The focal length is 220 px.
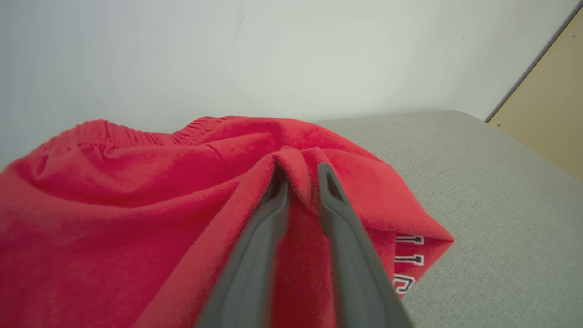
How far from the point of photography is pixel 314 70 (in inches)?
15.73

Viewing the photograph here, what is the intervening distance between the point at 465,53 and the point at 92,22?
2.338 feet

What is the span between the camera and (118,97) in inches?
11.80

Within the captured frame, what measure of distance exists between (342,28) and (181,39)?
242 mm

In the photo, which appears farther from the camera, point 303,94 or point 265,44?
point 303,94

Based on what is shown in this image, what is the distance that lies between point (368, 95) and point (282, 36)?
24.5 centimetres

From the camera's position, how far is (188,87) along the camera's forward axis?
331mm

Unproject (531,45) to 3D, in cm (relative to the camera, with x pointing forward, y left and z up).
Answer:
(61.9, -69.6, 33.9)

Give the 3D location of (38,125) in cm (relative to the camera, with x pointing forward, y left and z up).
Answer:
(28.1, 33.3, 4.8)

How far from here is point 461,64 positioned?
1.829ft

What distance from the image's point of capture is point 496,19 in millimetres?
491

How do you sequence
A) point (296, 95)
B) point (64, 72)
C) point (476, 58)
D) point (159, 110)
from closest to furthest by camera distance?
point (64, 72) → point (159, 110) → point (296, 95) → point (476, 58)

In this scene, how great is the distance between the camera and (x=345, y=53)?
399 millimetres

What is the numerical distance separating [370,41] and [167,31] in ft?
1.058

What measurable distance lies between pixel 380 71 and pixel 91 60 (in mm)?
472

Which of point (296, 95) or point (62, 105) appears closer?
point (62, 105)

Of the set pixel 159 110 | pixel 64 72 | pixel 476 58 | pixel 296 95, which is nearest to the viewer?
pixel 64 72

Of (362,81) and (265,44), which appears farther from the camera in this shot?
(362,81)

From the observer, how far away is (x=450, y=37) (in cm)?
47.6

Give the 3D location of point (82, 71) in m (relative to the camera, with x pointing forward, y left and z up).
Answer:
(0.262, 0.252, 0.108)

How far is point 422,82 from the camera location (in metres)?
0.543

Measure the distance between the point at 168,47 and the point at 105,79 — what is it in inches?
3.53

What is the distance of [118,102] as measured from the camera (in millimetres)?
304
